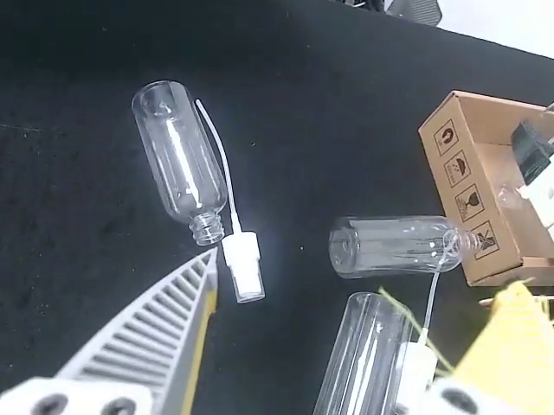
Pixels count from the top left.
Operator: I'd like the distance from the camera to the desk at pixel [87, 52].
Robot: Somewhere near 38.8 centimeters.
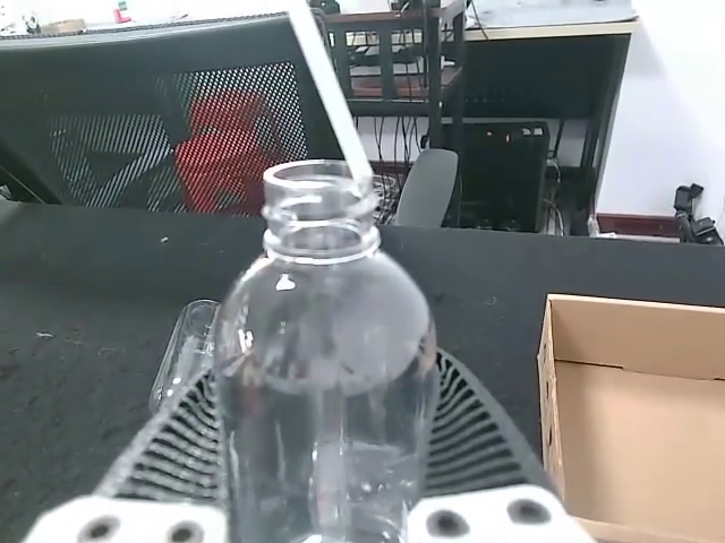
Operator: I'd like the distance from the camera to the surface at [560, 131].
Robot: Somewhere near 165.5 centimeters.
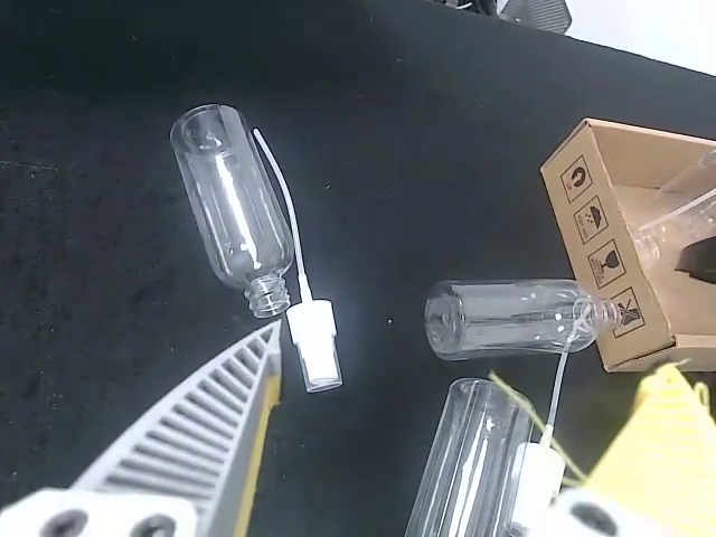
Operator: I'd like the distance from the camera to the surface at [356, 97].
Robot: Somewhere near 41.3 centimeters.
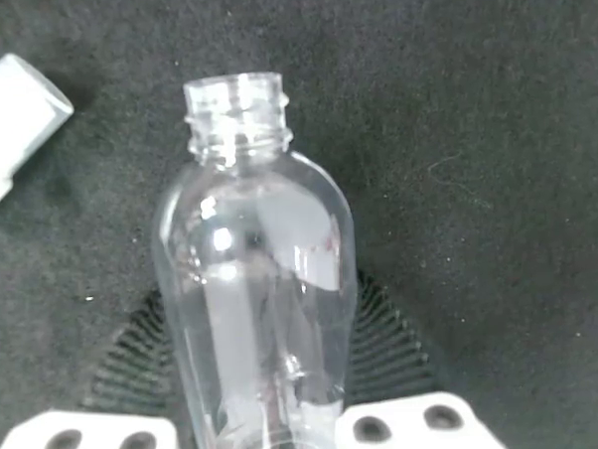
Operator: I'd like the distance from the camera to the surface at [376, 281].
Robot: Somewhere near 12.9 centimeters.
